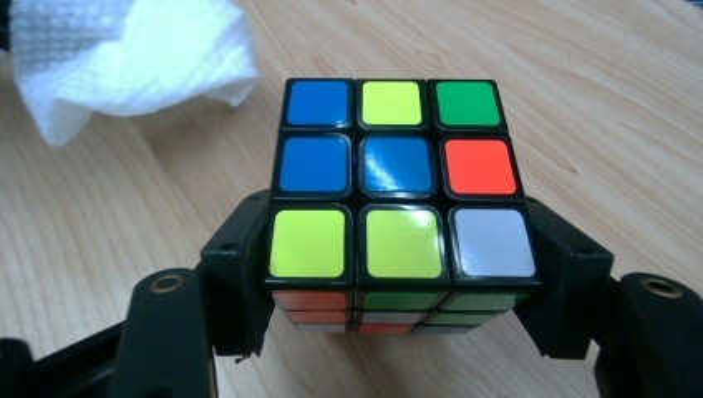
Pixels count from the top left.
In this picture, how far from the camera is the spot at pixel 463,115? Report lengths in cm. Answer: That's 8.0 centimetres.
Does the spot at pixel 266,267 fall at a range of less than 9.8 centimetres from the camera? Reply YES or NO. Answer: YES
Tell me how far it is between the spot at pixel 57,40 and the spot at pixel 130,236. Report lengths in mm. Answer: About 73 millimetres.
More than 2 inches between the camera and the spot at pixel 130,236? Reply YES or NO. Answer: YES
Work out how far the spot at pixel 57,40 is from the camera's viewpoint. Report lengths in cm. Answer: I'd say 11.3 centimetres.
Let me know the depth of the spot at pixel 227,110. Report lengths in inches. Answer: 7.3 inches.
